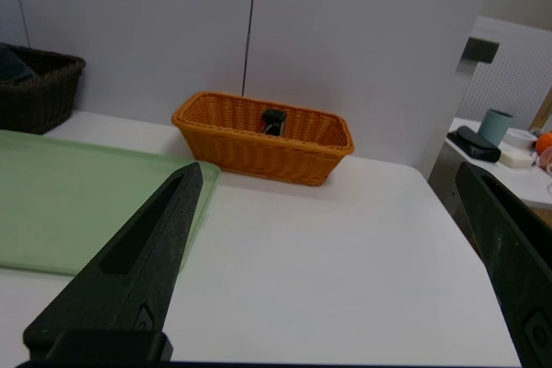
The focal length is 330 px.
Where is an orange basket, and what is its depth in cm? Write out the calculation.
Pixel: (255, 149)
Edges: (171, 122), (347, 155)
Size in pixels = sqrt((347 - 171)**2 + (155 - 122)**2) = 179 px
True size ~ 27.1 cm
Depth = focal length * true size / size in pixels = 330 * 27.1 / 179 = 50.0 cm
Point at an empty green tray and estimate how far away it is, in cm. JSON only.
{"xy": [44, 195], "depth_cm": 41.9}
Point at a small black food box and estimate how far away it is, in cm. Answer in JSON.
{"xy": [273, 122], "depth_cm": 58.7}
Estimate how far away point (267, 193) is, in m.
0.528
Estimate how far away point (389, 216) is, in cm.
53.8
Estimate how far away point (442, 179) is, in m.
1.044
